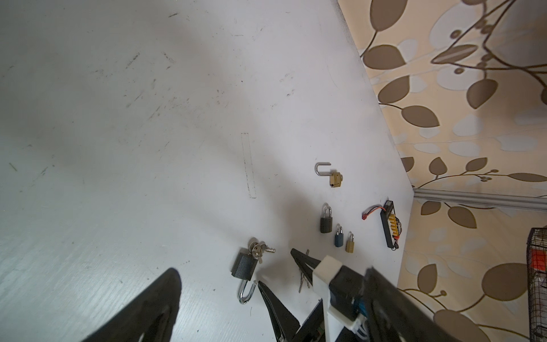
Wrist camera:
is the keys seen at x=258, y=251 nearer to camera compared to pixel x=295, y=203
Yes.
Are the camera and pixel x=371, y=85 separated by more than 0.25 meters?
Yes.
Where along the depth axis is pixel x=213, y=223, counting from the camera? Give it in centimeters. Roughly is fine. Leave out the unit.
24
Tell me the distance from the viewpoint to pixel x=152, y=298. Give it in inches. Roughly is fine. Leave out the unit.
3
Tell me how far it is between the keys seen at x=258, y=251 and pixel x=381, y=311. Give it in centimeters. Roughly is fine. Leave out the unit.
22
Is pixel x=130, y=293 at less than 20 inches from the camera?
Yes.
